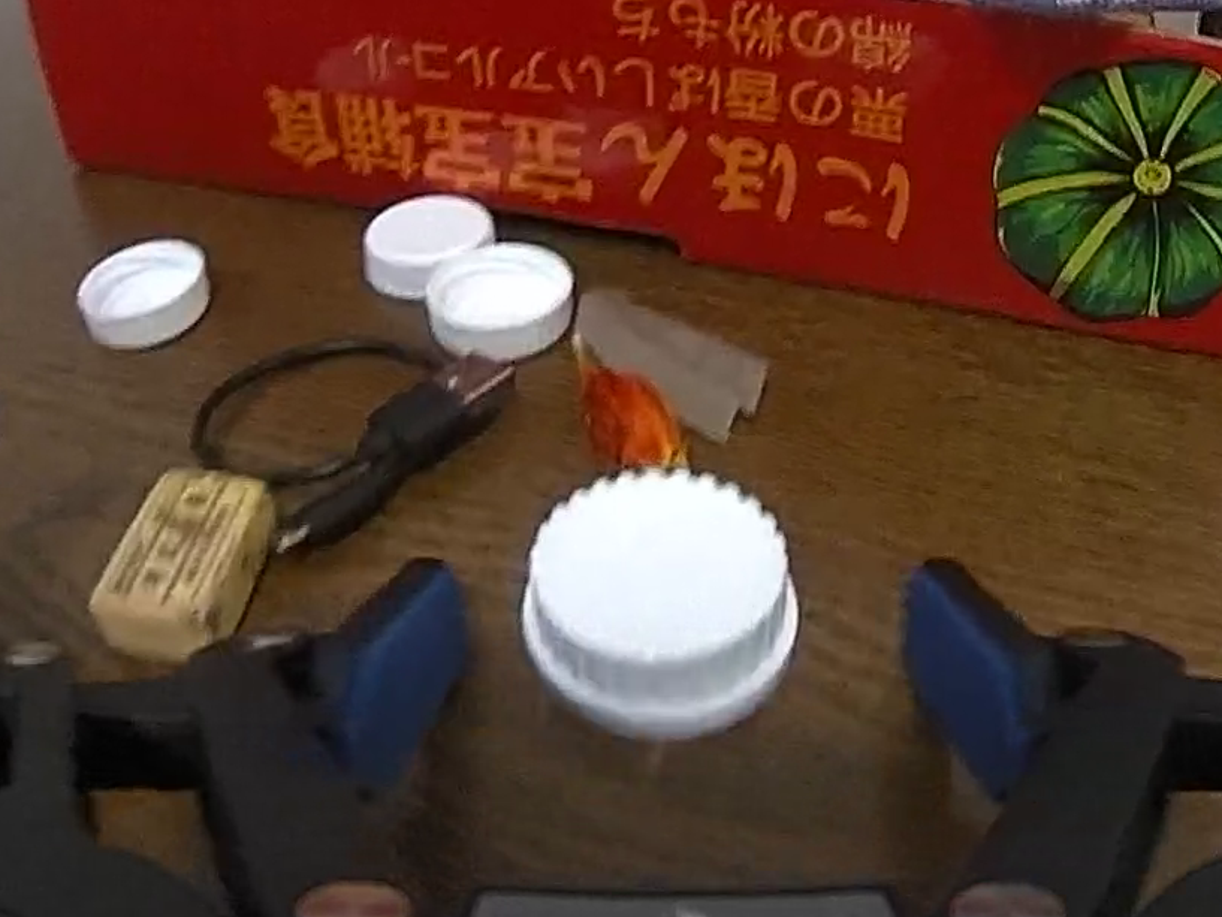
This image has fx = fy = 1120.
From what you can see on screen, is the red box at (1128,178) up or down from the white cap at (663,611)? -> up
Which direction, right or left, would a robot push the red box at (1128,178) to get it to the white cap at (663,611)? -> left
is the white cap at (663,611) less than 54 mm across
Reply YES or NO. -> YES
